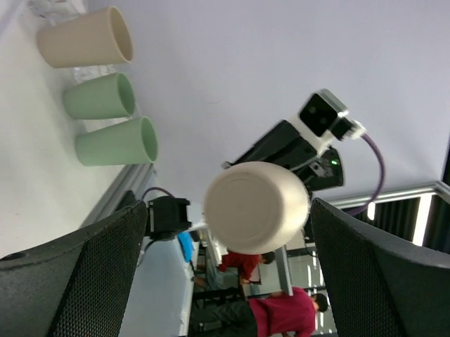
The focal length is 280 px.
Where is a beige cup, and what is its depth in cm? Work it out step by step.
Position in the image: (95, 38)
Edge pixels: (44, 58), (128, 31)
Apparent size = √((128 - 44)² + (58 - 31)²) = 88 px
Actual size ≈ 14.3 cm
Depth = focal length · actual size / apparent size = 280 · 14.3 / 88 = 45.5 cm
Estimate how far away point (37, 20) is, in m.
0.442
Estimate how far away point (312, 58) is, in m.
0.734
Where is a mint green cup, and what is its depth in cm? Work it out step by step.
Position in the image: (127, 143)
Edge pixels: (76, 150), (156, 138)
Apparent size = √((156 - 76)² + (150 - 138)²) = 81 px
Actual size ≈ 14.3 cm
Depth = focal length · actual size / apparent size = 280 · 14.3 / 81 = 49.4 cm
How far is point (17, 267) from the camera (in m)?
0.062
